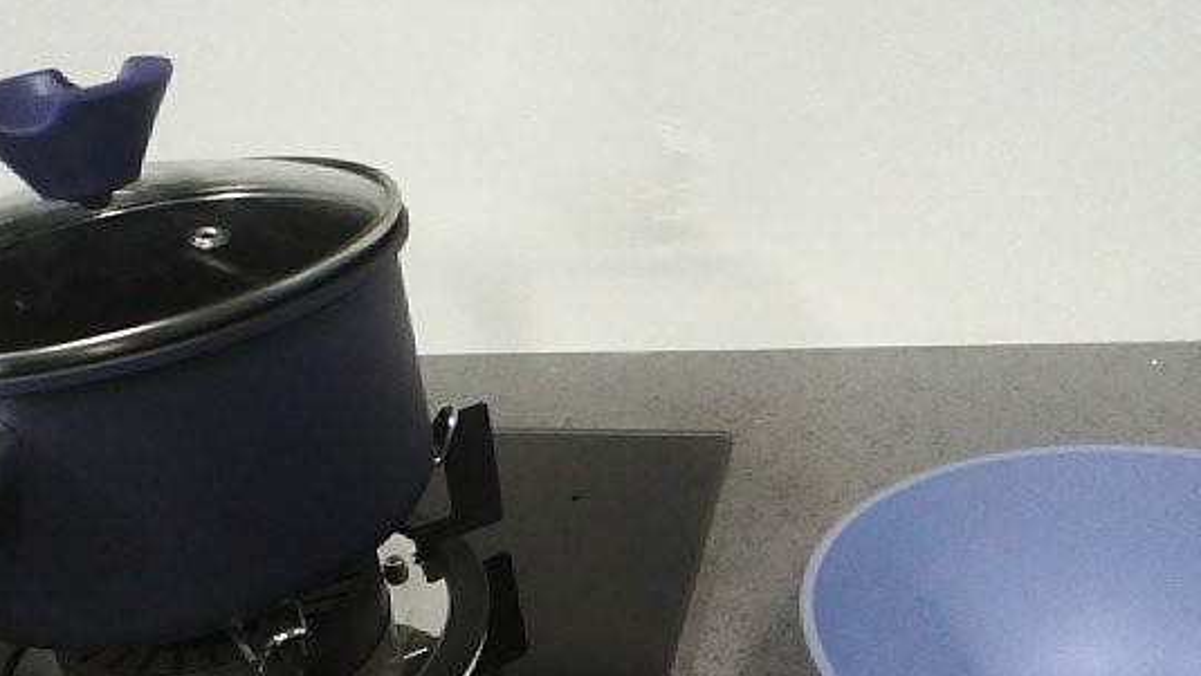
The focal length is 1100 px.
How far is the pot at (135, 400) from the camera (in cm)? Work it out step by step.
Real span ≈ 14.2 cm
Edges: (98, 86), (98, 645)
Apparent span = 645 - 86 = 559 px
Distance = focal length · real span / apparent span = 1100 · 14.2 / 559 = 27.9 cm
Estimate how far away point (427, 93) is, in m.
0.555
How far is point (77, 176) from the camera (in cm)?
29.2
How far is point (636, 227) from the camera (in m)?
0.564
